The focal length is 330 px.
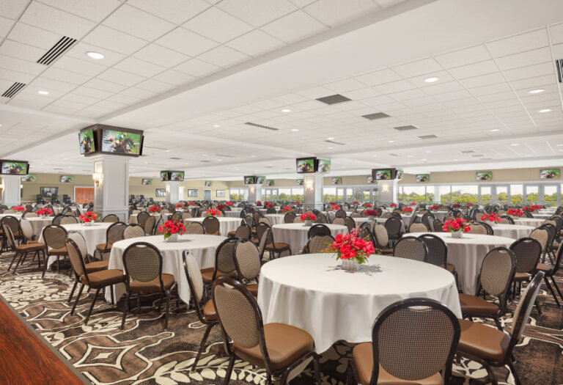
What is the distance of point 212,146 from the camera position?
11.1 meters

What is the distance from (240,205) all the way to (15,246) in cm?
1316

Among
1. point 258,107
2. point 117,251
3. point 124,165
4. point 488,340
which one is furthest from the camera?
point 124,165

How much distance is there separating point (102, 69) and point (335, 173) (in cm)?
1952

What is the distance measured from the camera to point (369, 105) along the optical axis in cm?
624

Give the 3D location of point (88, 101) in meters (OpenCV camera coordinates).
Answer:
(-3.49, -1.64, 6.03)

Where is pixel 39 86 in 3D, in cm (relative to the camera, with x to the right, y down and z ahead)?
(-378, -165, 522)

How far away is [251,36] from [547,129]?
27.2 feet

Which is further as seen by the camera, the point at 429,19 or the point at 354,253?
the point at 429,19

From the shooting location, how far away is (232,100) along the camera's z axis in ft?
18.4

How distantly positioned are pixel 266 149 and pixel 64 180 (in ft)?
68.6

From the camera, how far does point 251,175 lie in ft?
82.7

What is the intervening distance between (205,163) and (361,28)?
14.5 meters

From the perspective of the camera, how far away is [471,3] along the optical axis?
2.80m

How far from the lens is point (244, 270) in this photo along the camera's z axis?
11.1ft

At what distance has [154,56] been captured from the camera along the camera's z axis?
4074 millimetres

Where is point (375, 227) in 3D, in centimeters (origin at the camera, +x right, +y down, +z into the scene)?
(161, 60, 570)

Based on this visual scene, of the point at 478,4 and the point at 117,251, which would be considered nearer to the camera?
the point at 478,4

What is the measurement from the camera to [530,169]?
18.6m

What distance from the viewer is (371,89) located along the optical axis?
17.3 ft

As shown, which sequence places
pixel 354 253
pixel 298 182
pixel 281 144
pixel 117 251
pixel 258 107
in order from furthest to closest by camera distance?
1. pixel 298 182
2. pixel 281 144
3. pixel 258 107
4. pixel 117 251
5. pixel 354 253

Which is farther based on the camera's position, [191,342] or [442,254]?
[442,254]

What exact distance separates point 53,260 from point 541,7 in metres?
7.20
